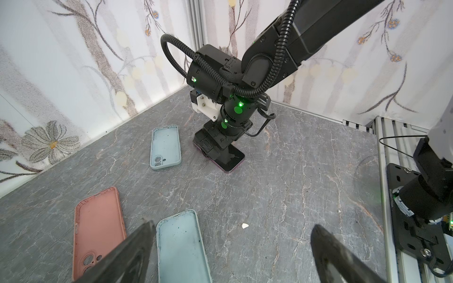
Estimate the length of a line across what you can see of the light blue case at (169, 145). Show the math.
Real span ≈ 7.8 cm
Opposite edges: (151, 149), (180, 144)
Span in pixels = √((180 - 151)² + (149 - 144)²) = 29 px
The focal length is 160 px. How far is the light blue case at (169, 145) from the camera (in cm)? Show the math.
Depth = focal length × real span / span in pixels = 160 × 7.8 / 29 = 43.0 cm
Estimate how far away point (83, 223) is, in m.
0.302
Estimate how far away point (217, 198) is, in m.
0.339
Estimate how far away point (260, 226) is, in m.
0.301
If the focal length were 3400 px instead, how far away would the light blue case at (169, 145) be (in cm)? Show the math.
Depth = focal length × real span / span in pixels = 3400 × 7.8 / 29 = 914.5 cm
